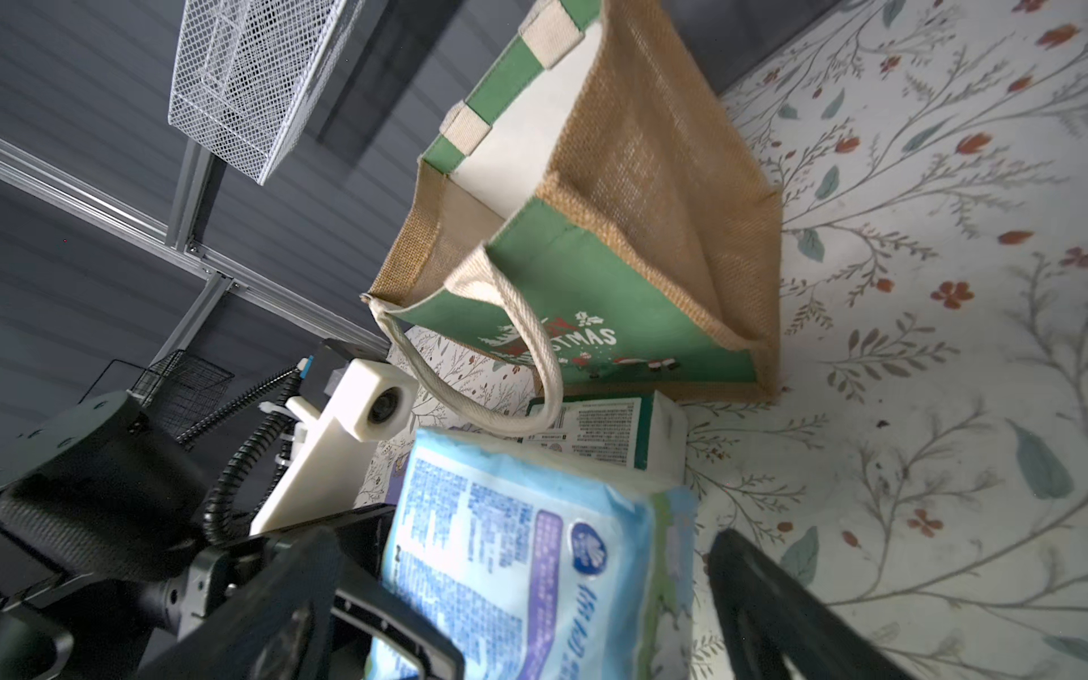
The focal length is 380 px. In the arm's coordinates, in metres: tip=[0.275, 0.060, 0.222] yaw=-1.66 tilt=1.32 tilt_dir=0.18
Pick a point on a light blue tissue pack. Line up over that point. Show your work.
Light blue tissue pack: pixel (542, 546)
Spot straight below the gripper: (577, 566)
Gap right in the picture ≈ -0.010 m
Gap up in the picture ≈ 0.006 m
Picture right, in the arm's axes = (cos(yaw), sin(yaw)) = (cos(-1.66), sin(-1.66)) = (-0.089, -0.996)
Picture up, in the arm's axes = (-sin(yaw), cos(yaw)) = (0.996, -0.089)
Move = gap right × picture right + gap up × picture up = -0.010 × (-0.089, -0.996) + 0.006 × (0.996, -0.089) = (0.007, 0.009) m
New position = tip + move = (0.275, 0.060) + (0.007, 0.009) = (0.282, 0.069) m
Length of the move = √(0.007² + 0.009²) = 0.011 m
Lined up before moving (within 0.02 m)? 0.011 < 0.02, so yes
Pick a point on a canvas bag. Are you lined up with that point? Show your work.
Canvas bag: pixel (587, 244)
Spot straight below the gripper: (577, 566)
Gap right in the picture ≈ 0.018 m
Gap up in the picture ≈ 0.125 m
Picture right, in the arm's axes = (cos(yaw), sin(yaw)) = (cos(-1.66), sin(-1.66)) = (-0.089, -0.996)
Picture up, in the arm's axes = (-sin(yaw), cos(yaw)) = (0.996, -0.089)
Move = gap right × picture right + gap up × picture up = 0.018 × (-0.089, -0.996) + 0.125 × (0.996, -0.089) = (0.123, -0.029) m
New position = tip + move = (0.275, 0.060) + (0.123, -0.029) = (0.398, 0.031) m
Length of the move = √(0.123² + (-0.029)²) = 0.126 m
Lined up (within 0.02 m)? 0.126 ≥ 0.02, so no
